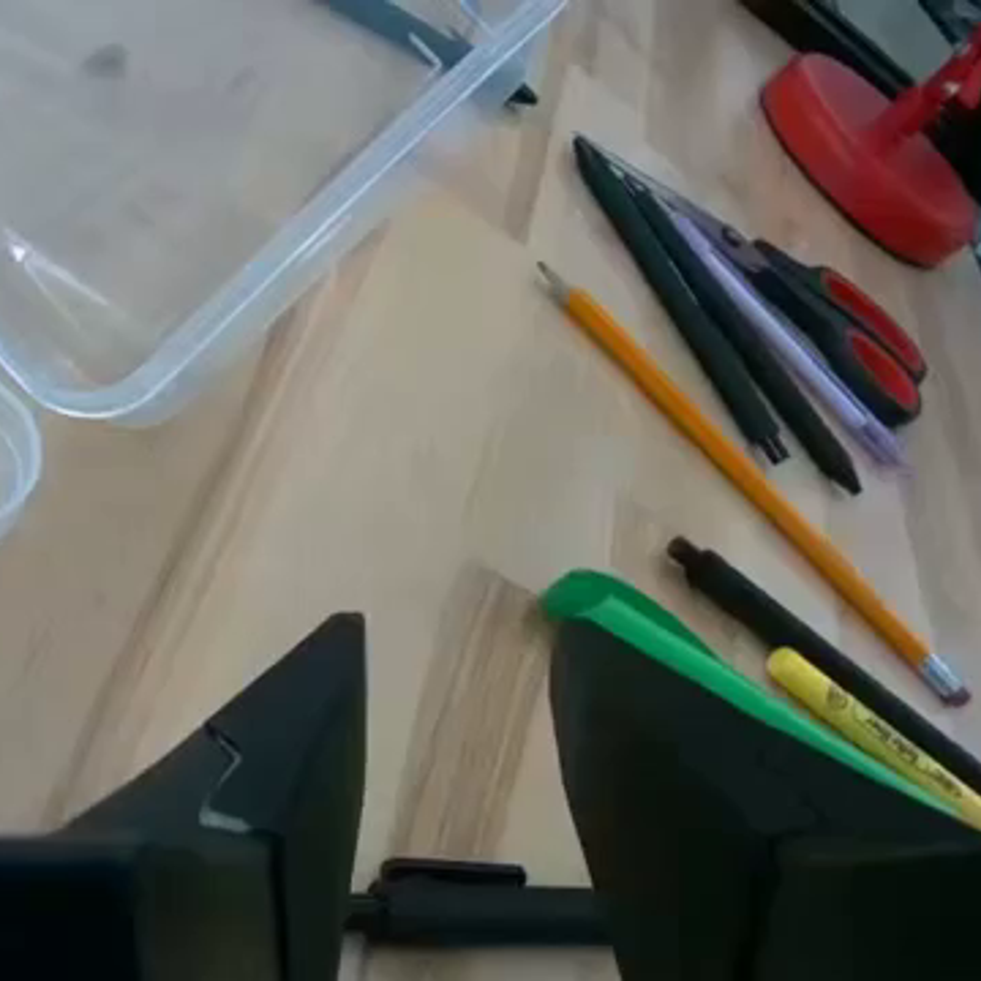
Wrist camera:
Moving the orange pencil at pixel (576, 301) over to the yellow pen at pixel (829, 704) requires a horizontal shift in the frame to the right.
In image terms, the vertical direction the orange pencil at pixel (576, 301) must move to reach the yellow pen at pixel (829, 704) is down.
